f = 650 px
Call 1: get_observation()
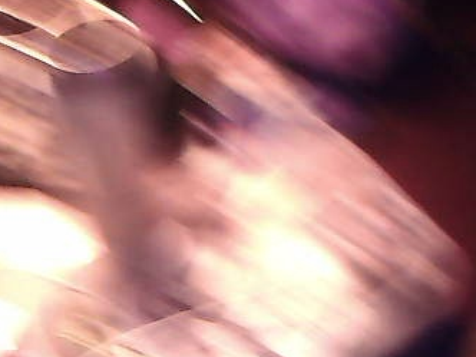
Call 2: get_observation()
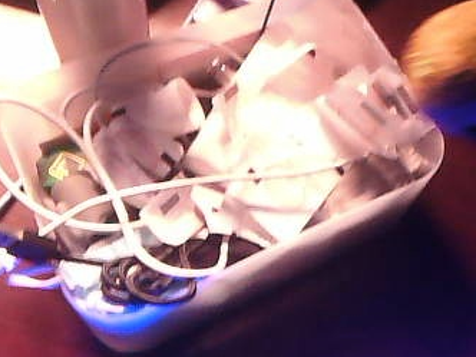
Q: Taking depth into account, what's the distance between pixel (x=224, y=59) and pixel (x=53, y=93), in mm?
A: Approximately 102 millimetres.
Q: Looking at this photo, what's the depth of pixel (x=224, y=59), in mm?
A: Approximately 406 millimetres.
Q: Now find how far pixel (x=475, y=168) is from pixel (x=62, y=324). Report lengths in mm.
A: Approximately 291 millimetres.
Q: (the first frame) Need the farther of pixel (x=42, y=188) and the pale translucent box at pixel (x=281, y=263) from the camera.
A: Pixel (x=42, y=188).
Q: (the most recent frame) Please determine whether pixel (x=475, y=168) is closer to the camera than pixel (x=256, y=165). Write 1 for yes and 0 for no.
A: 0
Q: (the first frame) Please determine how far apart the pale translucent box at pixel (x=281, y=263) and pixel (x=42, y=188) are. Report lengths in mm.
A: Approximately 238 millimetres.
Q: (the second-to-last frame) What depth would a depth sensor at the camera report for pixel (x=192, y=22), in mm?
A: Approximately 651 millimetres.
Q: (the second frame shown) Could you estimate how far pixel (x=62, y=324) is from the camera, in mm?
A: Approximately 401 millimetres.
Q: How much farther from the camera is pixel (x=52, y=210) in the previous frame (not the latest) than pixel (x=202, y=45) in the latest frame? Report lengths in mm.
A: 136 millimetres.
